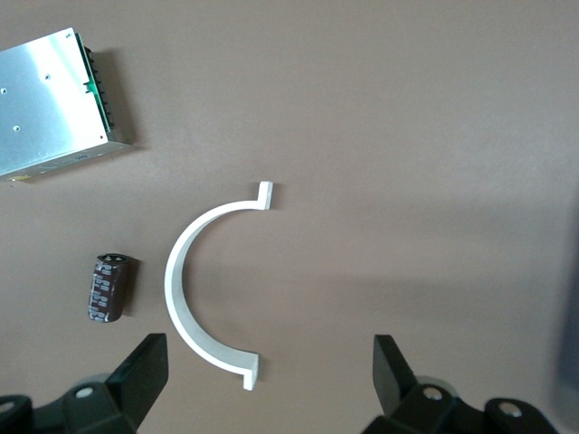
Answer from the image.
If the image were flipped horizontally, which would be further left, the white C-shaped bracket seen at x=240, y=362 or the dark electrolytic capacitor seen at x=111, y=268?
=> The white C-shaped bracket.
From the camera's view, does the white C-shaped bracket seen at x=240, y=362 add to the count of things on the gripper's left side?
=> Yes.
